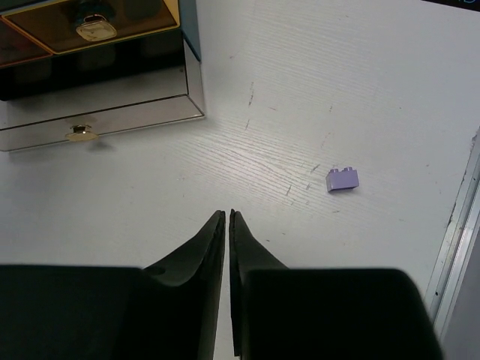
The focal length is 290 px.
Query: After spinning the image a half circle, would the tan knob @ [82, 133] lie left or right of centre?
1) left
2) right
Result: 2
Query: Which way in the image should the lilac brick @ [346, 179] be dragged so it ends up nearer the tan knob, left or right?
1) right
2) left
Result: 2
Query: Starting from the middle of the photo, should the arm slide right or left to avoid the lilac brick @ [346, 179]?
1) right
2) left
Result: 2
